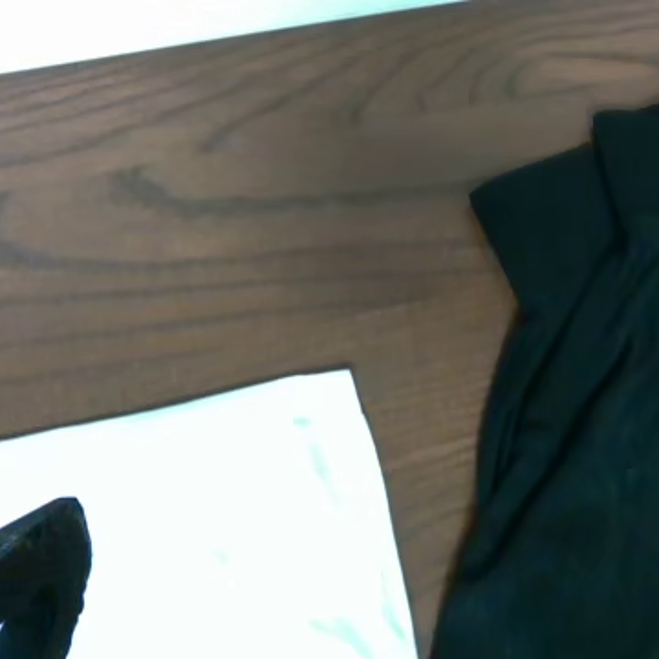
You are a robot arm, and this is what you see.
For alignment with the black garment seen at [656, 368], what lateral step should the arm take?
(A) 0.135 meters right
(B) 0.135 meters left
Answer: A
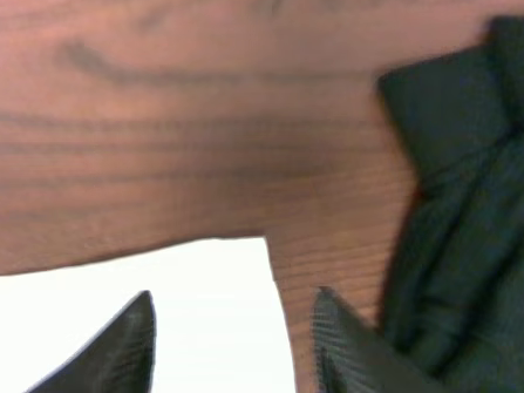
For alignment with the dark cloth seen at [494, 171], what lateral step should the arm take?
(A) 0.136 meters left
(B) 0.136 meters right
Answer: B
